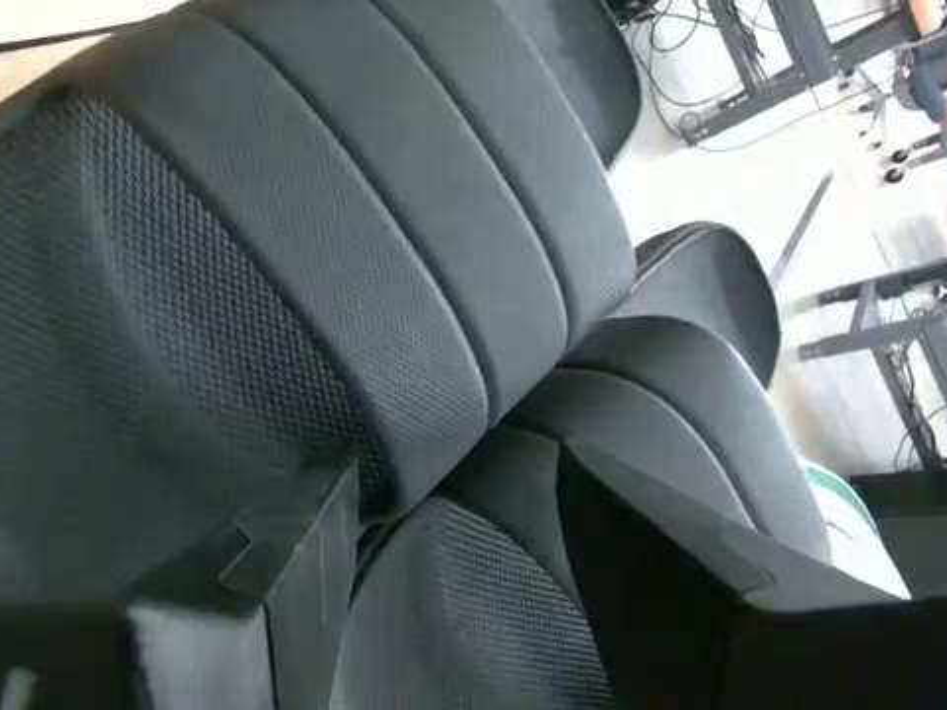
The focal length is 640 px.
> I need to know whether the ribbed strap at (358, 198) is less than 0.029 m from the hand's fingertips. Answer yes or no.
No
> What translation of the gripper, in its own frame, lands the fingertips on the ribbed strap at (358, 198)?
Left by 0.019 m, up by 0.042 m, forward by 0.017 m
